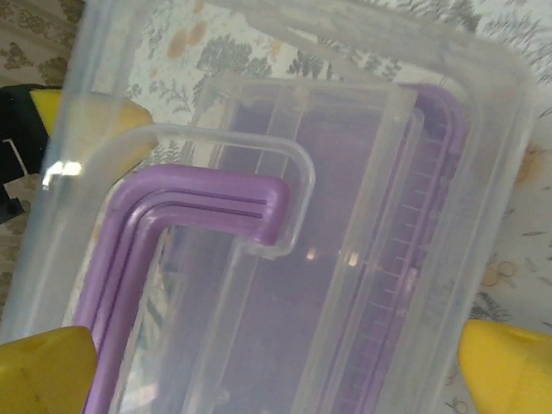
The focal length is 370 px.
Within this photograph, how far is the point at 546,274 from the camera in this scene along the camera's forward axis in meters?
0.193

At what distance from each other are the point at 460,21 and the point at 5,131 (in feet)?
0.914

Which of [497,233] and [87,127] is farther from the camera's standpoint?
[497,233]

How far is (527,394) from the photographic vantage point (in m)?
0.071

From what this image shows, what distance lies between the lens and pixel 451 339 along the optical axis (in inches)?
8.27

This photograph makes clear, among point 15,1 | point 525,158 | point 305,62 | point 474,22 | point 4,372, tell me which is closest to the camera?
point 4,372

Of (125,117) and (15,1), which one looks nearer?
(125,117)

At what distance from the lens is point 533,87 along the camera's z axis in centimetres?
20.7

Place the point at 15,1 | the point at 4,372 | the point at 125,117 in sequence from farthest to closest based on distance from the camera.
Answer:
the point at 15,1
the point at 125,117
the point at 4,372

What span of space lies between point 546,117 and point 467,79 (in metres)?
0.049

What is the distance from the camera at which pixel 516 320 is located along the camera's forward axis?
19.8cm

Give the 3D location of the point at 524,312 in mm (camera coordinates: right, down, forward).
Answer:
(134, 57, 196)

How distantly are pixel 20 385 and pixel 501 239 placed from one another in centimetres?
22.6

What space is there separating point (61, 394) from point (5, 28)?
0.768 m

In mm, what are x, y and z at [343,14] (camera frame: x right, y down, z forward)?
(56, -159, 296)

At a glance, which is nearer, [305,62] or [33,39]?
[305,62]

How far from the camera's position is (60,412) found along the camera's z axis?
8.0cm

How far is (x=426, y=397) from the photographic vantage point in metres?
0.214

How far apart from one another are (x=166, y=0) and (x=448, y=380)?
0.548 meters

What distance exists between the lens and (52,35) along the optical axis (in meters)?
0.671

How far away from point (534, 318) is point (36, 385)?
0.732ft

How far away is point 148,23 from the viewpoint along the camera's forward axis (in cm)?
52.2

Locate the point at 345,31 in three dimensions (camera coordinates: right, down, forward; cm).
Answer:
(5.7, -14.3, 29.4)
